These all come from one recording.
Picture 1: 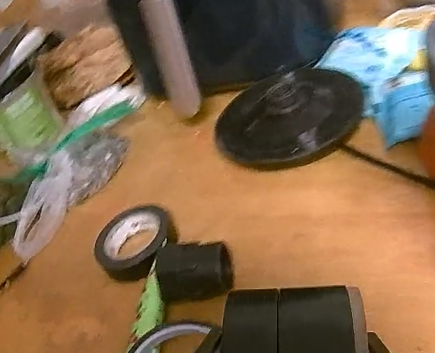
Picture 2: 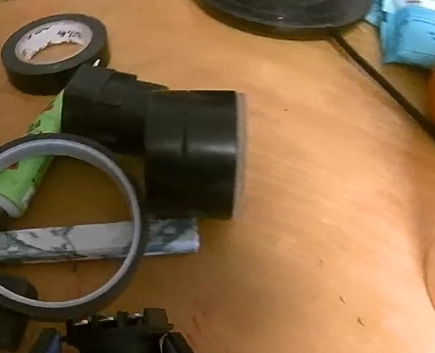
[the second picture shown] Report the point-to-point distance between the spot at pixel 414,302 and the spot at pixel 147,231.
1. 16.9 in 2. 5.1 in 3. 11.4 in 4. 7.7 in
2
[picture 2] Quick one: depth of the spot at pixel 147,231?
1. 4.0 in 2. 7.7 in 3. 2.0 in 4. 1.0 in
2
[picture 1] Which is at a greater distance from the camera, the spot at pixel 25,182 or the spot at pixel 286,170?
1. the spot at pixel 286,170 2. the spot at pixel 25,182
2
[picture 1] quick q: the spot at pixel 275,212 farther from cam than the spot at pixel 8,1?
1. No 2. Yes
1
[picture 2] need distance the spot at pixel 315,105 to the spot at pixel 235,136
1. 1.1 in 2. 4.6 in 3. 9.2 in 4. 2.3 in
2
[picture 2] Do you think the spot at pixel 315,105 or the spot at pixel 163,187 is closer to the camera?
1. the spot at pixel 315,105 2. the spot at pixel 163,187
2
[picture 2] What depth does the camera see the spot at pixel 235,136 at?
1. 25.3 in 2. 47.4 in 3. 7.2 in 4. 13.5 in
3
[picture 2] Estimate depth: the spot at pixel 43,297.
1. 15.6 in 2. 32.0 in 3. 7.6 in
3
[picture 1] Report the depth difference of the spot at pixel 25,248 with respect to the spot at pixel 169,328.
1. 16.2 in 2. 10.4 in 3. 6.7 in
3
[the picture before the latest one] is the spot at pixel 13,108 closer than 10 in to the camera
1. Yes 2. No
2
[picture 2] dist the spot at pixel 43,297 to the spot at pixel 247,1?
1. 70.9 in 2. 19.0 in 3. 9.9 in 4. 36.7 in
3
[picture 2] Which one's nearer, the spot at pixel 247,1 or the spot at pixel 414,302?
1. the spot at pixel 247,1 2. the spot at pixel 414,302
2
